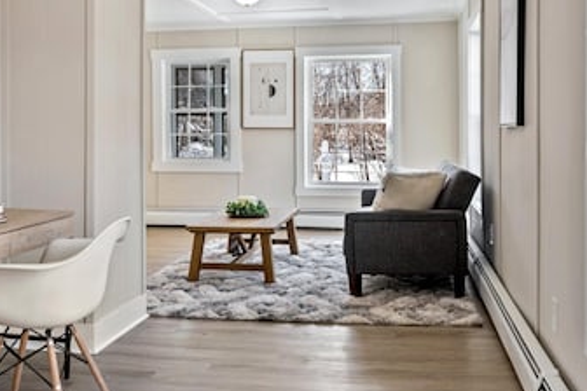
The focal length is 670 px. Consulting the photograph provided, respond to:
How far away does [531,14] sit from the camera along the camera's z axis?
2.96 m

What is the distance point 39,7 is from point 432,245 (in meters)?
2.81

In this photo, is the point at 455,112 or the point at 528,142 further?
the point at 455,112

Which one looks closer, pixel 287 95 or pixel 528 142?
pixel 528 142

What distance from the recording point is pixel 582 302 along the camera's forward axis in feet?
6.87

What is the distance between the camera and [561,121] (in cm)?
236

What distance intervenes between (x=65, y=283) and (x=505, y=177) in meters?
2.60

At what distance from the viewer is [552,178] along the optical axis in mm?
2522

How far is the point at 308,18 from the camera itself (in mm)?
7570

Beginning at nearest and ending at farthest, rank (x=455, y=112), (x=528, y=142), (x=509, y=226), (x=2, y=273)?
1. (x=2, y=273)
2. (x=528, y=142)
3. (x=509, y=226)
4. (x=455, y=112)

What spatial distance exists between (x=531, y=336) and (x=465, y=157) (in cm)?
439

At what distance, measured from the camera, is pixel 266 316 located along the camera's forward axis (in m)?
4.10

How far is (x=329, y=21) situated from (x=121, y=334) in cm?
510

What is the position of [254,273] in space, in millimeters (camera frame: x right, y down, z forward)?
(-313, 616, 5327)

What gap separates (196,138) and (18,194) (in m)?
4.80

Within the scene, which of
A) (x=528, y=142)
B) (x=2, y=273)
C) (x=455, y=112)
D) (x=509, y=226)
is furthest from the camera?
(x=455, y=112)

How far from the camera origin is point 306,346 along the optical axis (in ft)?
11.7

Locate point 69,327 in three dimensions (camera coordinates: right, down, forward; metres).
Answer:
(-0.89, 0.52, 2.66)

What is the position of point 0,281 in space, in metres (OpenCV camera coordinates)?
(-1.00, 0.30, 2.29)

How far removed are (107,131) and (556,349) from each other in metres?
2.42

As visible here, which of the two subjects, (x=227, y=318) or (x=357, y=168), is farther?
(x=357, y=168)

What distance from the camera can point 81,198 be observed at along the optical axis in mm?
3450

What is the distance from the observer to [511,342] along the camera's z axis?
3.25 metres
